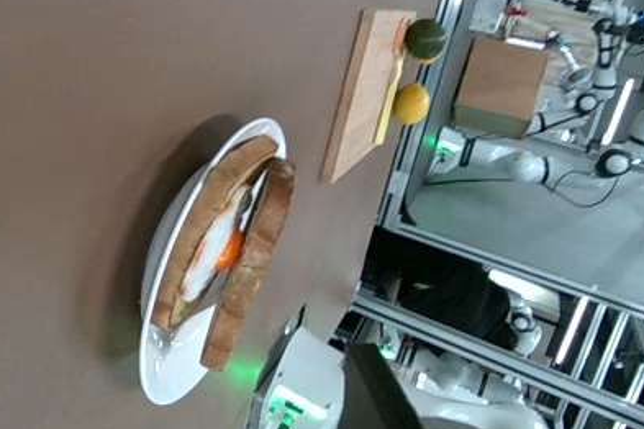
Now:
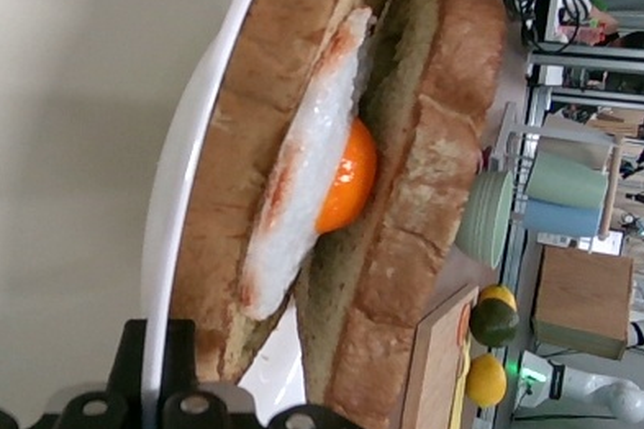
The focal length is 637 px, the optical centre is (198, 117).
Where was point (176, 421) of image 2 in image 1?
on the gripper
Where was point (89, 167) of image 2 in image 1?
out of view
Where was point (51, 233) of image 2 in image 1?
out of view
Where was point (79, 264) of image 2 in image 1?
out of view
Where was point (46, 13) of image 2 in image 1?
out of view
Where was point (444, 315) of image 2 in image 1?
[386, 11]
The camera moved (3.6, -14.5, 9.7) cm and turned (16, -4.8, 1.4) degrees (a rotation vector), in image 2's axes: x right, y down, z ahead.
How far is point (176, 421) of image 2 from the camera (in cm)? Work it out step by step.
Same point in image 1: it moves with the camera, so can't triangulate
Depth by eye ≈ 11.2 cm
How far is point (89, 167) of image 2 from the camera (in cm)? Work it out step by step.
Same point in image 1: out of view, so can't triangulate
Depth by eye ≈ 20.3 cm
